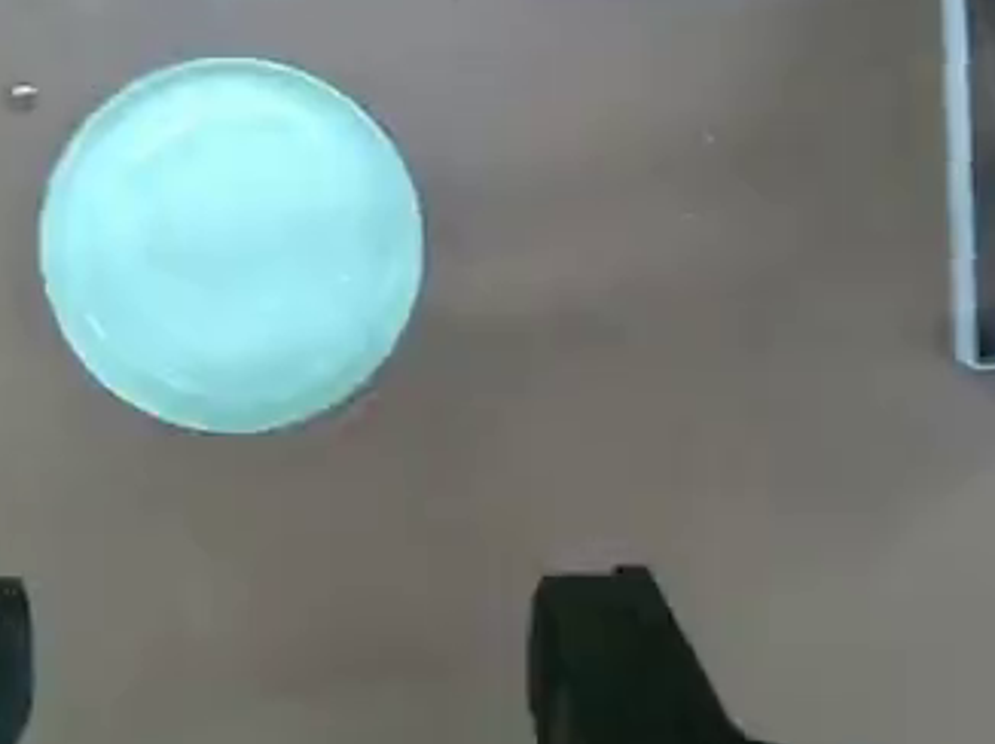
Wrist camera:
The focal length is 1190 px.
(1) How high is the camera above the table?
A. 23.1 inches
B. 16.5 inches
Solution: A.
